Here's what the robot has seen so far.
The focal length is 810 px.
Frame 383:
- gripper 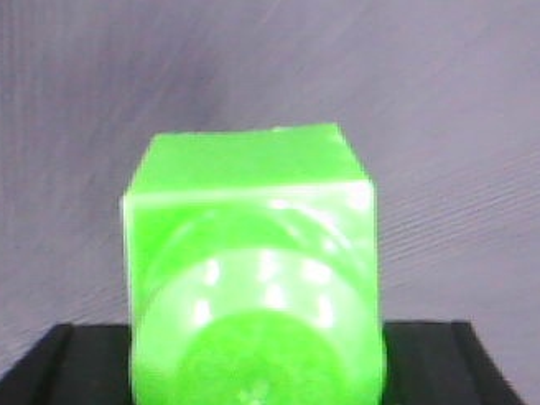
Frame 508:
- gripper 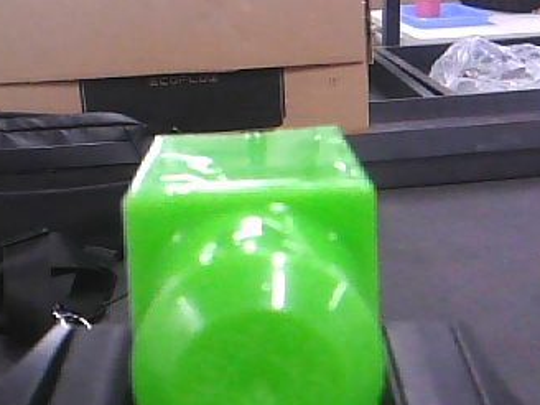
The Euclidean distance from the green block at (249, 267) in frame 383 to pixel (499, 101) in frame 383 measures 11.8 centimetres.
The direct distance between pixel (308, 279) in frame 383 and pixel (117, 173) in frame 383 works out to 10.9 centimetres.
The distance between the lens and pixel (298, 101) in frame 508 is 97.1 centimetres.
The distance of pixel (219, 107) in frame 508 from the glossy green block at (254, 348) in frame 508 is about 88.4 centimetres.
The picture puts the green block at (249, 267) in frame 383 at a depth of 9.0 centimetres.
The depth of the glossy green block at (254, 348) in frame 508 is 8.3 centimetres.
